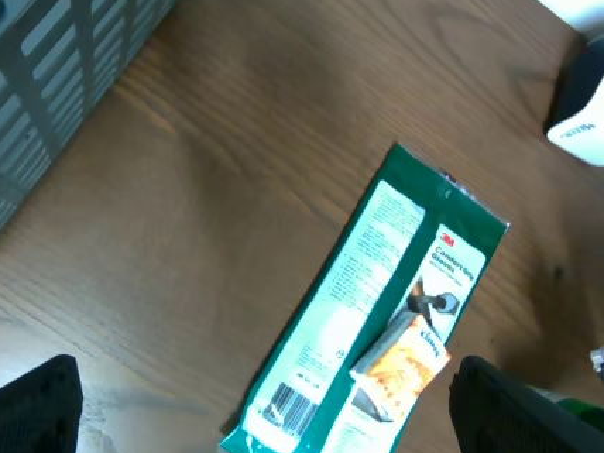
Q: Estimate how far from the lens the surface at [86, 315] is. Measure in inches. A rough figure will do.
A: ~13in
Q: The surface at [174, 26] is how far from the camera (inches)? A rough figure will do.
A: ~15in
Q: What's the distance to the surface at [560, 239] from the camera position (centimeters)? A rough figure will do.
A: ~50cm
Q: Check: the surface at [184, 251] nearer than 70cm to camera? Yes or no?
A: Yes
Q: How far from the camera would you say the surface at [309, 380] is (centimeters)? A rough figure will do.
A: ~37cm
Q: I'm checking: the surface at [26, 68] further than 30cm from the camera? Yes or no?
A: No
